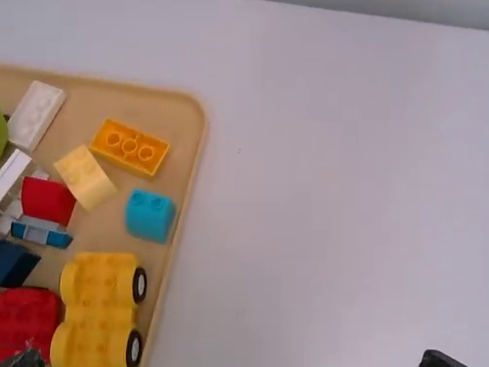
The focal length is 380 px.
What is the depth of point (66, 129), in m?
0.355
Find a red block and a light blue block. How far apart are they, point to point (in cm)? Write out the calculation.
Red block: at (47, 200), depth ≈ 30.8 cm
Light blue block: at (150, 212), depth ≈ 29.7 cm
Offset in the image plane ≈ 8.6 cm
Depth offset = 30.8 − 29.7 = 1.1 cm
Total distance = √(offset in the image plane² + depth offset²) = √(8.6² + 1.1²) = 8.7 cm
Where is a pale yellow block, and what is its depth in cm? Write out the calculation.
Location: (86, 180)
Opposite edges: (67, 154), (102, 201)
Apparent size = √((102 − 67)² + (201 − 154)²) = 59 px
True size ≈ 4.8 cm
Distance from the camera = focal length × true size / apparent size = 380 × 4.8 / 59 = 30.9 cm
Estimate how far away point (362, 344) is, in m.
0.290
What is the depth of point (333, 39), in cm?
36.3
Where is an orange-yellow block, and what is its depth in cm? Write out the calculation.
Location: (134, 151)
Opposite edges: (96, 134), (161, 163)
Apparent size = √((161 − 96)² + (163 − 134)²) = 71 px
True size ≈ 6.3 cm
Distance from the camera = focal length × true size / apparent size = 380 × 6.3 / 71 = 33.7 cm
